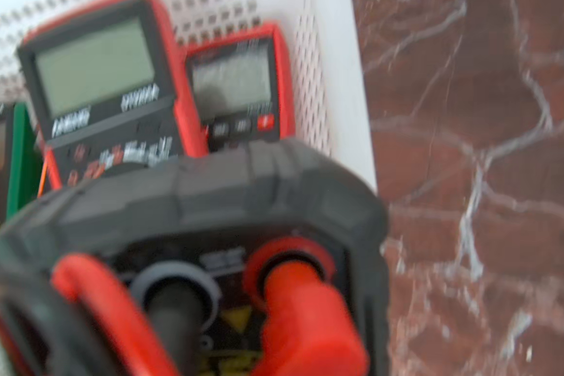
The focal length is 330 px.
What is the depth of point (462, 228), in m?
0.237
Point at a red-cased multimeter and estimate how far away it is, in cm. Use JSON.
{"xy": [112, 101], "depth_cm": 17.6}
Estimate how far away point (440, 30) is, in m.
0.249
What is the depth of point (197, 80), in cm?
23.5
